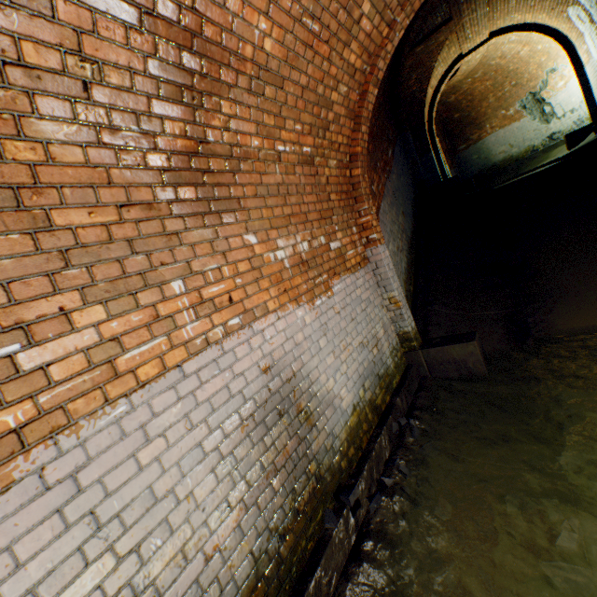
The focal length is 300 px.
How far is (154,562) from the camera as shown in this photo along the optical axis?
1406 mm

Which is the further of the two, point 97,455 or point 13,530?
point 97,455

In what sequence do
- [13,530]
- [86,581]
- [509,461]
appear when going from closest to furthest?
[13,530], [86,581], [509,461]

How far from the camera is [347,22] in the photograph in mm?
2754

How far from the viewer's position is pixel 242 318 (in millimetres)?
2168

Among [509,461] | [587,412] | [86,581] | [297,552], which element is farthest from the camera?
[587,412]

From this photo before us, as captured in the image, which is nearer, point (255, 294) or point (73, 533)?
point (73, 533)

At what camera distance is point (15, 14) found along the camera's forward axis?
1157mm

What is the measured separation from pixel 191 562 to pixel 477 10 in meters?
12.8

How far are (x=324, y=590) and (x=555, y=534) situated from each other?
5.59 ft

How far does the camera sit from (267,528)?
6.26ft

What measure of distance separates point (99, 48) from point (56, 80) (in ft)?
0.89

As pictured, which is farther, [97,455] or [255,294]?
[255,294]

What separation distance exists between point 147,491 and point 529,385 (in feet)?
13.8

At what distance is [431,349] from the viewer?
4074 mm

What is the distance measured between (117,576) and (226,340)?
47.5 inches

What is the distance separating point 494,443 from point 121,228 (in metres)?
3.80

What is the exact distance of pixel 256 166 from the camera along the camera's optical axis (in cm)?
246

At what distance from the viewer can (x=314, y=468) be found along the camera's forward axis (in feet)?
7.78

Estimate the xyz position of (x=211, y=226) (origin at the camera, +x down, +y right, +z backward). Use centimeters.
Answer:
(-50, -61, -208)

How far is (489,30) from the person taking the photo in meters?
9.82

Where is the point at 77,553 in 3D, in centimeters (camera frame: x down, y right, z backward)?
(104, -90, -121)

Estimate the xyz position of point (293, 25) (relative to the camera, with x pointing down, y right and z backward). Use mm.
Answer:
(-2107, -40, -2305)
